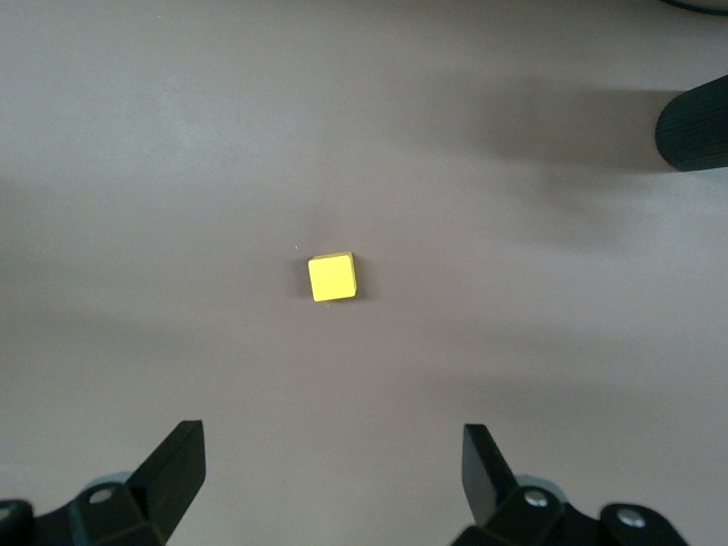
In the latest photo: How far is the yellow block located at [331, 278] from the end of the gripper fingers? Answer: Around 0.356 m
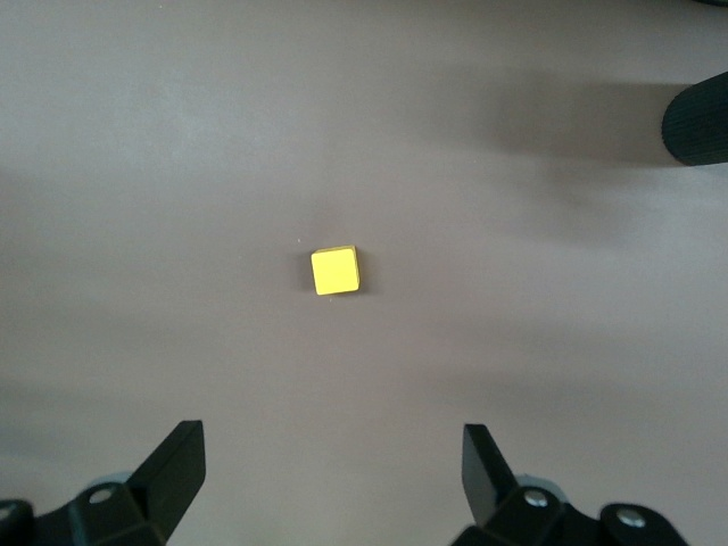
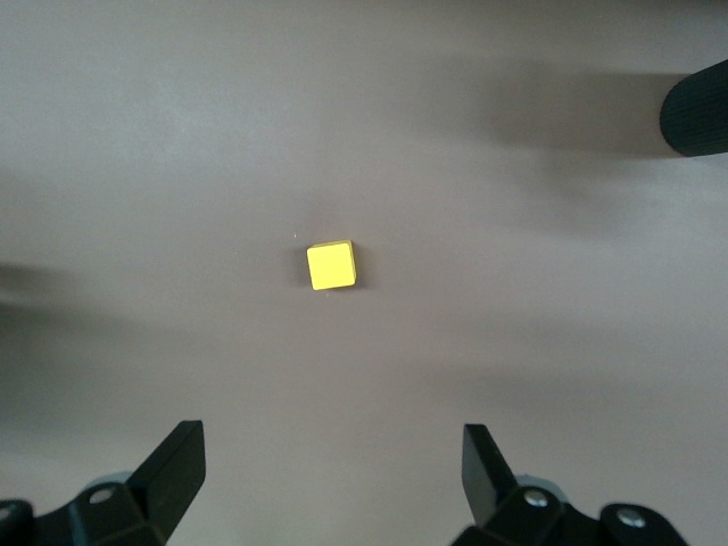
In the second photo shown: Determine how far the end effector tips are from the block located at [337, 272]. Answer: Around 0.355 m
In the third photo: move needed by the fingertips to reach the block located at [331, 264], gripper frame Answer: 0.027 m left, then 0.031 m up, then 0.351 m forward
